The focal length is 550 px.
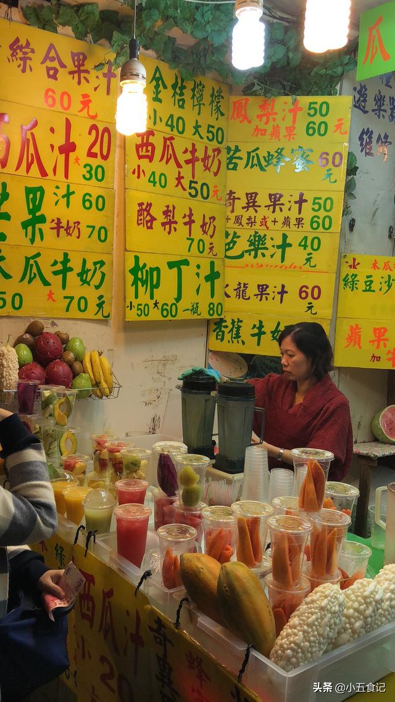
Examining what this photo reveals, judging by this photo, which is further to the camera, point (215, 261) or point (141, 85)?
point (215, 261)

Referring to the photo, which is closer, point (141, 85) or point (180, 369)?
point (141, 85)

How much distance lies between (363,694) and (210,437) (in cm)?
132

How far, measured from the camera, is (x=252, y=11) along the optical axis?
7.41 feet

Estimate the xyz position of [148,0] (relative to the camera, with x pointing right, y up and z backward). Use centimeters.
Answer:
(-27, 190, -299)

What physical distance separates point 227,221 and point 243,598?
288cm

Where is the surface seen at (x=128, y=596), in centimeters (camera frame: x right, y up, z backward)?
(-20, -72, -161)

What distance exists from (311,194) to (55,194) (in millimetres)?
1624

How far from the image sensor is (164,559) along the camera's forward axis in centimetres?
148

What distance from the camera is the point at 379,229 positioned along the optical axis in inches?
161

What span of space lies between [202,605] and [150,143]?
8.98 feet

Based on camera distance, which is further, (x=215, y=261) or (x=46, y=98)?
(x=215, y=261)

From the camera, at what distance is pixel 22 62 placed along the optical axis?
9.28ft

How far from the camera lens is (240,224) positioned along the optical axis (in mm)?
3691

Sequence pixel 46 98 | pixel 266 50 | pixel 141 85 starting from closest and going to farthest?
pixel 141 85
pixel 46 98
pixel 266 50

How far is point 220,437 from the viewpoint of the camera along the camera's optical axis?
7.73 feet

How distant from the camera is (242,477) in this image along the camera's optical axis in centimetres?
226

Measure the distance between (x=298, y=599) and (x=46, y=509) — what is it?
651 mm

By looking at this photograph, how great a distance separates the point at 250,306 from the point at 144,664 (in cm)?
249

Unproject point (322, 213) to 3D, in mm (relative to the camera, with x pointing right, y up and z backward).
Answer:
(808, 887, -3570)

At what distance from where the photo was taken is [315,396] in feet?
9.87

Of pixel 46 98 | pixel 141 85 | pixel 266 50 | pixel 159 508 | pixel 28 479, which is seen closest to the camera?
pixel 28 479

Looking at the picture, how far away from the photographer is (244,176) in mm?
3650
